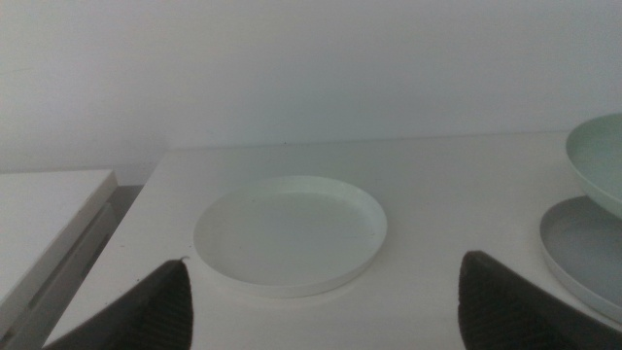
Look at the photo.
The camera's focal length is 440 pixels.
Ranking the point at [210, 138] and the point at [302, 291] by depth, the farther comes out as the point at [210, 138].
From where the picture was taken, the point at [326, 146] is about 61.8 cm away.
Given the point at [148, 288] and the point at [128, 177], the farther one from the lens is the point at [128, 177].
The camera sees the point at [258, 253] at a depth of 40.8 cm.
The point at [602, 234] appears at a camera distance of 40.7 cm.
